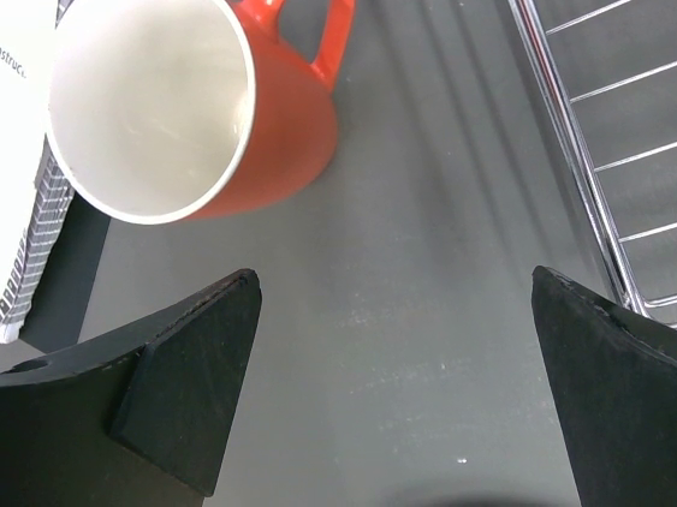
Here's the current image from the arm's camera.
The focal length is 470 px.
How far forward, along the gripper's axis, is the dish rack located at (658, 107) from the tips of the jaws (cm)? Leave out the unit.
8.8
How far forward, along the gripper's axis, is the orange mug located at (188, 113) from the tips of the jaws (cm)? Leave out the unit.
9.5
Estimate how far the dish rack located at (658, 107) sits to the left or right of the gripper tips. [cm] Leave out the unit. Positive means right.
11.5
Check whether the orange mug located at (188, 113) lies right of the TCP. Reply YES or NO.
NO
